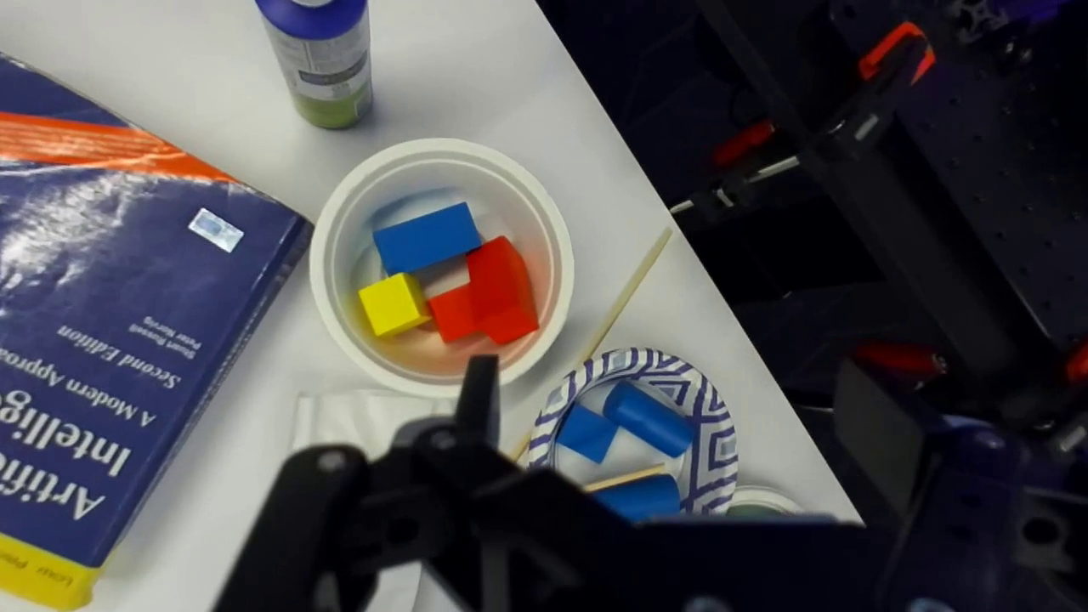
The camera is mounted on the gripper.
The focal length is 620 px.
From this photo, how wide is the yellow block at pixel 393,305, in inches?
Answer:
1.4 inches
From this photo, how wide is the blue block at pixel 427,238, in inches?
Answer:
1.2 inches
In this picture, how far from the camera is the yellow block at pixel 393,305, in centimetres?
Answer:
Roughly 37.5 centimetres from the viewpoint.
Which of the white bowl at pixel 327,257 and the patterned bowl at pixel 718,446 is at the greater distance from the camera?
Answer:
That's the patterned bowl.
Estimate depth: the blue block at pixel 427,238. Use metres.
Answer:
0.388 metres or so.
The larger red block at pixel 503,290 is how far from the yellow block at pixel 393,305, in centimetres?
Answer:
It comes to 6.7 centimetres.
